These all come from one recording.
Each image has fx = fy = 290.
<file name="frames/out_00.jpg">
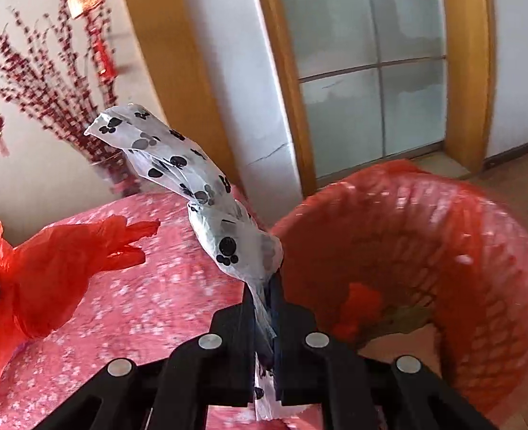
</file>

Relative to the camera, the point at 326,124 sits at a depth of 1.293 meters.
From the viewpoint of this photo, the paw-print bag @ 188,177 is 0.107 meters away.
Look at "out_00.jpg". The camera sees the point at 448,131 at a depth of 1.367 meters.
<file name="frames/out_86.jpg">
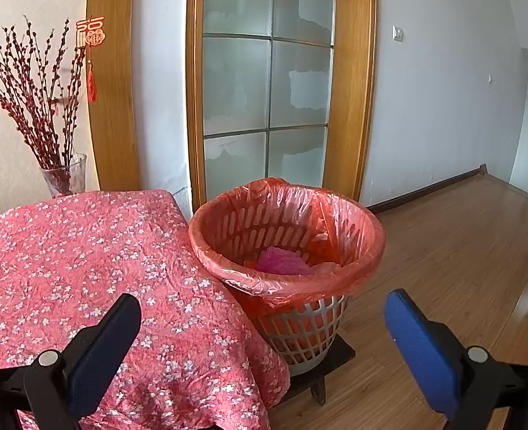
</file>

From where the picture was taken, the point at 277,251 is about 0.513 meters away.
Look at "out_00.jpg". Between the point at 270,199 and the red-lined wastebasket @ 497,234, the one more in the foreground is the red-lined wastebasket @ 497,234.
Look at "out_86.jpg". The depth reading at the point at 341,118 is 1.664 meters.
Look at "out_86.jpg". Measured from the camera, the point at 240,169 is 1.625 meters away.
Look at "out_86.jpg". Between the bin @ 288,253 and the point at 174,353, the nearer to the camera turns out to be the point at 174,353.
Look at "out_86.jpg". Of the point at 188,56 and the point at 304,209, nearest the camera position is the point at 304,209.
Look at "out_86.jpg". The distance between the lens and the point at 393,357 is 0.980 meters.
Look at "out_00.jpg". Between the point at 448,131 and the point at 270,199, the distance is 1.125 meters.
